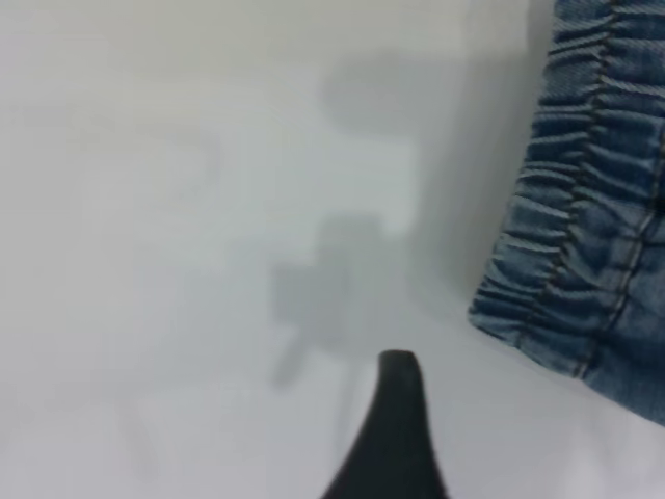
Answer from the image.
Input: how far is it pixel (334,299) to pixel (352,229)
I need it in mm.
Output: 28 mm
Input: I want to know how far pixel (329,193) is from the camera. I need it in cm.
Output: 24.2 cm
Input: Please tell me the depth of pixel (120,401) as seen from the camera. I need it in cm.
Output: 26.1 cm
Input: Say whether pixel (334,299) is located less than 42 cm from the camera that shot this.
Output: yes
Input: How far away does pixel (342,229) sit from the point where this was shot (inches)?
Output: 9.6 in
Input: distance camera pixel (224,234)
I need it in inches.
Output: 9.8 in
